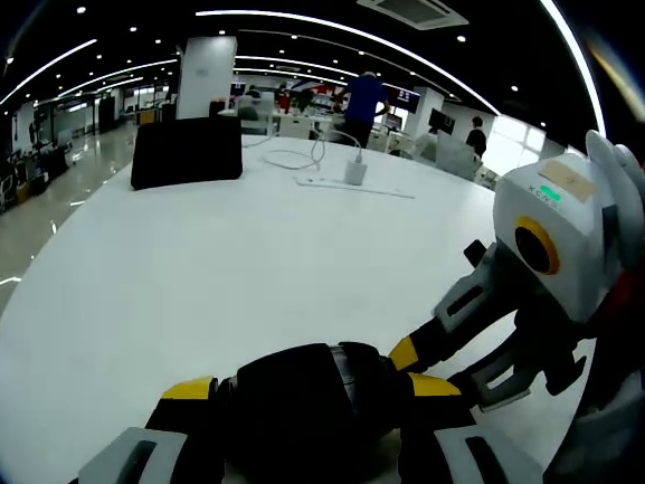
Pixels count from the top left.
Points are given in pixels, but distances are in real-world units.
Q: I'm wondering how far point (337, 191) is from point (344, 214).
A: Approximately 0.10 metres.
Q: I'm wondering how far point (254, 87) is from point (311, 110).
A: Approximately 2.79 metres.
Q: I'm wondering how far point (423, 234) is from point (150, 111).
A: Approximately 6.34 metres.
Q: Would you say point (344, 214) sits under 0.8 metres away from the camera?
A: Yep.
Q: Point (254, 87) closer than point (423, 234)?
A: Nope.
